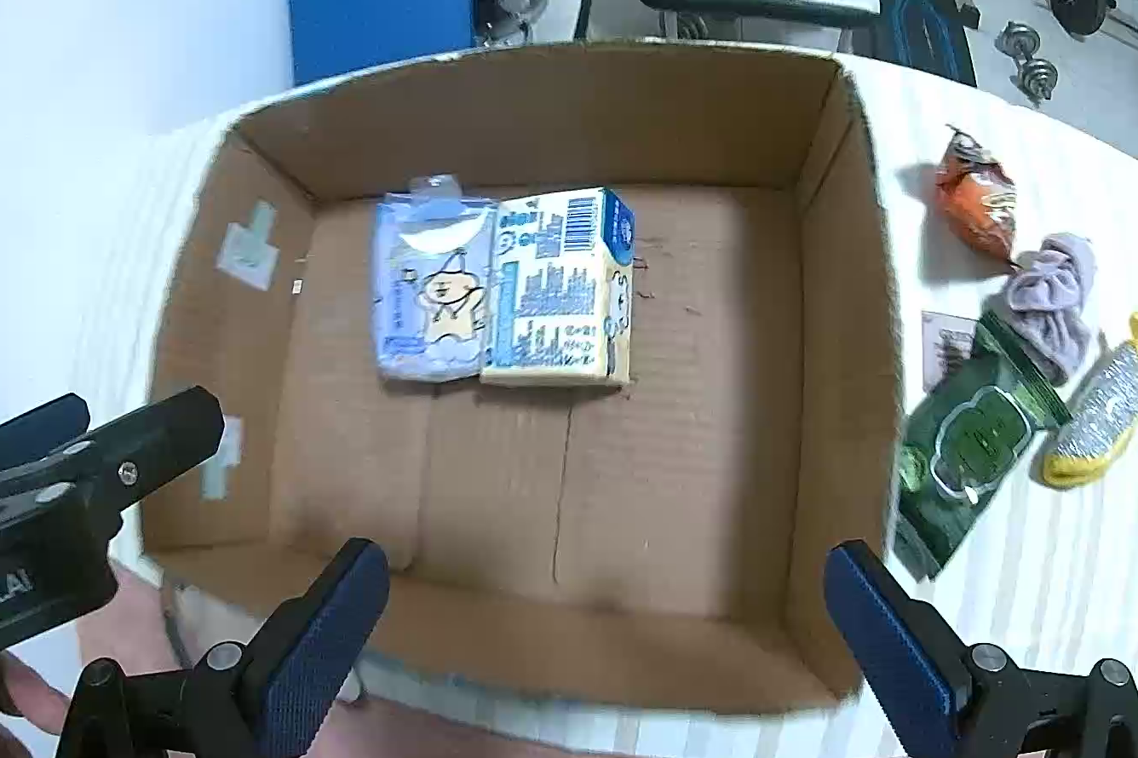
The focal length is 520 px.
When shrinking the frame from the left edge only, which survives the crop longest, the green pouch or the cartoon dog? The green pouch.
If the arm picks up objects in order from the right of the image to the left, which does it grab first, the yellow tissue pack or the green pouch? The green pouch.
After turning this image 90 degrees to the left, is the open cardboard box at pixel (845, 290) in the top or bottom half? Top.
